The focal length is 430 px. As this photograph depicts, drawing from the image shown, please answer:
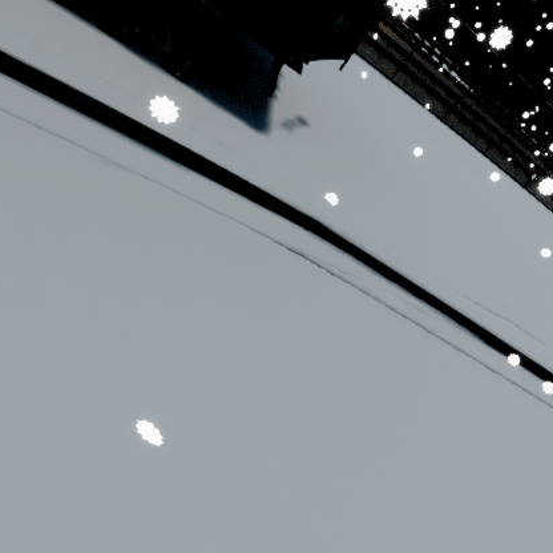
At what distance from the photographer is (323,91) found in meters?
7.43

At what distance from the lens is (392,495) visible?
10.9 feet

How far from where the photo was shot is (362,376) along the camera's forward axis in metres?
3.95

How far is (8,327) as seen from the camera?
262cm

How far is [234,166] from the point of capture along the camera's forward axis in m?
4.37

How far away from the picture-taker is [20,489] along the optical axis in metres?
2.19

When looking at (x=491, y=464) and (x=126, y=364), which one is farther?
(x=491, y=464)

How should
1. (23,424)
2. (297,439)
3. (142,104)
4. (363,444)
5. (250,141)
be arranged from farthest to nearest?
(250,141) > (142,104) > (363,444) > (297,439) > (23,424)

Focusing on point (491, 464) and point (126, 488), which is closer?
point (126, 488)

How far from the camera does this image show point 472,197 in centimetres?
864

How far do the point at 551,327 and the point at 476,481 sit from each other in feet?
13.0

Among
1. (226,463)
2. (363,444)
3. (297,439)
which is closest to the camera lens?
(226,463)

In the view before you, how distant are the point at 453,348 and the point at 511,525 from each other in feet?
6.42

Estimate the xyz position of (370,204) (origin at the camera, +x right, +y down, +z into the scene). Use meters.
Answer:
(1.29, -0.99, 5.68)

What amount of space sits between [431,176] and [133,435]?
283 inches

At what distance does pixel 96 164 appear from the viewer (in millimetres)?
3785

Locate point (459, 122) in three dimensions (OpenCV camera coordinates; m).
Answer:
(5.71, -4.78, 12.78)

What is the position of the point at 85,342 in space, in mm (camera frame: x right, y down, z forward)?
(-1189, 414, 2797)

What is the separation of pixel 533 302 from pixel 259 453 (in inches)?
239

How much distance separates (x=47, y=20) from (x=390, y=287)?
14.5ft

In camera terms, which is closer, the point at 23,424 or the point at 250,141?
the point at 23,424

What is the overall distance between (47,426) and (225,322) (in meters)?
1.42

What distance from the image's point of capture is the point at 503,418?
15.8ft
